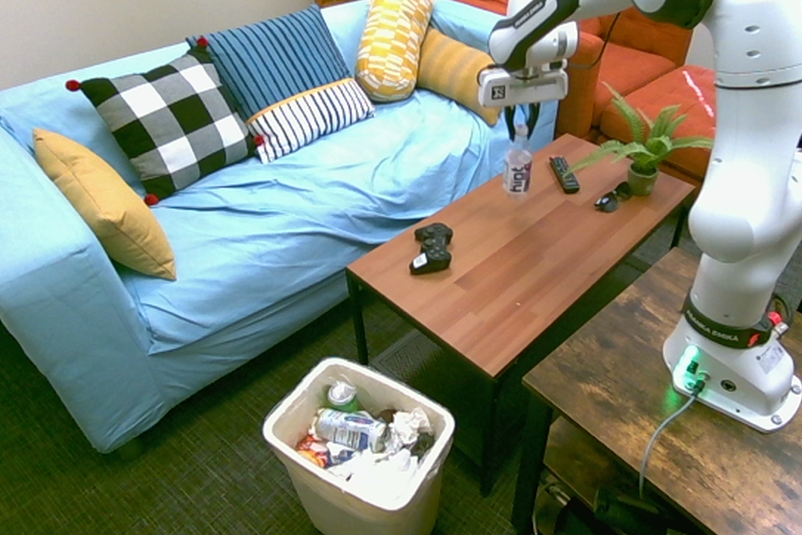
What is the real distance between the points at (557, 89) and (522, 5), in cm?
22.3
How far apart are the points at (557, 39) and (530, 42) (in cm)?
9.6
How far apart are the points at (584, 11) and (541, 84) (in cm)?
34.7
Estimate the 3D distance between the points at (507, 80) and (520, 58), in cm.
18.1
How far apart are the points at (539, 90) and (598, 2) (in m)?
0.38
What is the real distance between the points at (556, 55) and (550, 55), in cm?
1.5
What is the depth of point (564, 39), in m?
1.10
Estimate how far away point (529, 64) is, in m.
1.10
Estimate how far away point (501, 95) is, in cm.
126.3
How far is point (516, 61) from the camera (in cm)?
106.9
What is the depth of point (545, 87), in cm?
128.1
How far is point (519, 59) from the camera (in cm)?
106.7
